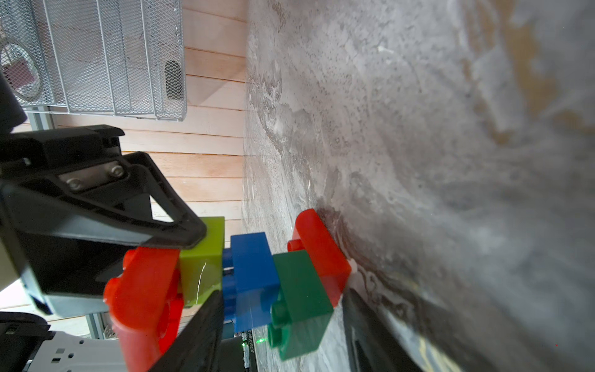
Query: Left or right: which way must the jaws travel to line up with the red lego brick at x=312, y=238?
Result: right
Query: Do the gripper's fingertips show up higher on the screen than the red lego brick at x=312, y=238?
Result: no
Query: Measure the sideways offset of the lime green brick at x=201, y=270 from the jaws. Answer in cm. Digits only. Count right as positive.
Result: -3.9
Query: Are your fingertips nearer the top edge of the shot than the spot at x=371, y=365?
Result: yes
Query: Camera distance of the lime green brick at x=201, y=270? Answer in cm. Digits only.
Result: 9.5
